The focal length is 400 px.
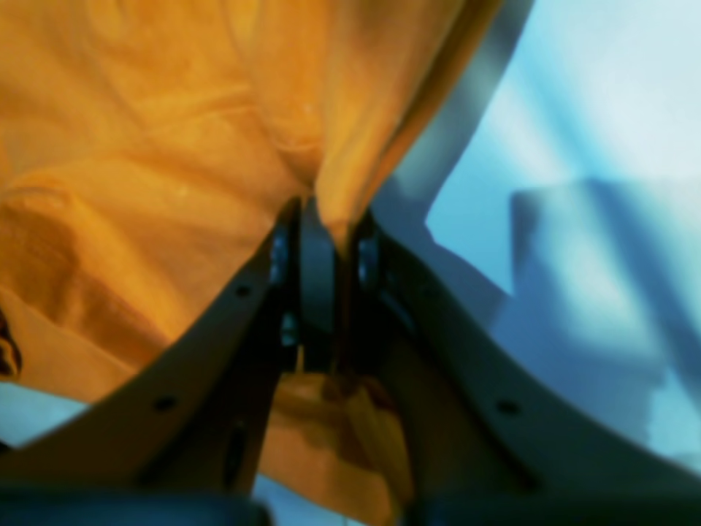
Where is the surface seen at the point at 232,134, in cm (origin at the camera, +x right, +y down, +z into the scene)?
(-3.5, -3.8, 11.6)

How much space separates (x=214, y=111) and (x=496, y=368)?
0.335 feet

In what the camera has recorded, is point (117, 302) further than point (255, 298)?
Yes

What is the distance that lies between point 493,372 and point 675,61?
0.068 m

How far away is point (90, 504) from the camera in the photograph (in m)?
0.038

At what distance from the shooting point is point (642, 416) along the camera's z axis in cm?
9.8

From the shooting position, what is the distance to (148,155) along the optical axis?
0.127 meters

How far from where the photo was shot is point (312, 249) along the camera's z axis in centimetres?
9.0

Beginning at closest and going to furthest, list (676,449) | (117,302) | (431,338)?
(431,338) → (676,449) → (117,302)

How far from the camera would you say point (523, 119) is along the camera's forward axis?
0.089 meters

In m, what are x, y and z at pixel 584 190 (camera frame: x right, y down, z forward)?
(0.051, -0.016, 0.089)

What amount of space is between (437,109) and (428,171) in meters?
0.015

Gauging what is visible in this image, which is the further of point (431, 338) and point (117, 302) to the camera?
point (117, 302)

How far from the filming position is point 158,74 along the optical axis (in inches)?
4.60

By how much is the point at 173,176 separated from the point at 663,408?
14.6 centimetres

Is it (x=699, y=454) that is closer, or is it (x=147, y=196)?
(x=699, y=454)

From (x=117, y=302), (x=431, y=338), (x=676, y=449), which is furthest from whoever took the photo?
(x=117, y=302)

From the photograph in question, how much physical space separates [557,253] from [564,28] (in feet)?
0.155

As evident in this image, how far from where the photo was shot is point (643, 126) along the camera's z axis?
81 mm

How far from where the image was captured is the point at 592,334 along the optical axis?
0.097 m

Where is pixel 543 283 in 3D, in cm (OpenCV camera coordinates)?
(4.6, 0.5, 9.8)

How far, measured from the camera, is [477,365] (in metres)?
0.066

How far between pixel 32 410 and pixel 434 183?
309mm
